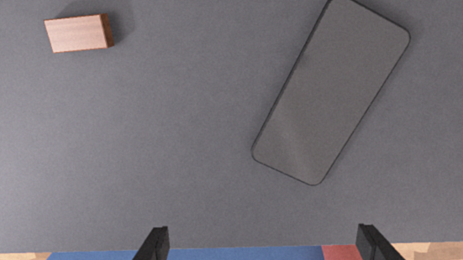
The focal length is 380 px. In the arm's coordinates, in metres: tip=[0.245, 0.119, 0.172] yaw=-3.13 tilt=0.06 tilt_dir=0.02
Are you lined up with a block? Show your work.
Block: at (79, 33)
Where the gripper would land: (260, 102)
Offset right in the picture ~ -0.139 m
Offset up in the picture ~ 0.058 m
Picture right, in the arm's axes = (cos(yaw), sin(yaw)) = (cos(-3.13), sin(-3.13)) = (-1.000, -0.012)
Picture up, in the arm's axes = (-sin(yaw), cos(yaw)) = (0.012, -1.000)
Move = offset right * picture right + offset up * picture up = -0.139 * (-1.000, -0.012) + 0.058 * (0.012, -1.000) = (0.140, -0.056) m
Target = tip + move = (0.245, 0.119) + (0.140, -0.056) = (0.385, 0.063) m
Length of the move = sqrt(0.140**2 + (-0.056)**2) = 0.151 m
Lined up (within 0.02 m)? 0.151 >= 0.02, so no
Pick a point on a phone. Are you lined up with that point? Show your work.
Phone: at (329, 89)
Where the gripper would land: (260, 102)
Offset right in the picture ~ 0.056 m
Offset up in the picture ~ 0.013 m
Picture right, in the arm's axes = (cos(yaw), sin(yaw)) = (cos(-3.13), sin(-3.13)) = (-1.000, -0.012)
Picture up, in the arm's axes = (-sin(yaw), cos(yaw)) = (0.012, -1.000)
Move = offset right * picture right + offset up * picture up = 0.056 * (-1.000, -0.012) + 0.013 * (0.012, -1.000) = (-0.056, -0.014) m
Target = tip + move = (0.245, 0.119) + (-0.056, -0.014) = (0.189, 0.105) m
Length of the move = sqrt((-0.056)**2 + (-0.014)**2) = 0.058 m
Lined up (within 0.02 m)? 0.058 >= 0.02, so no
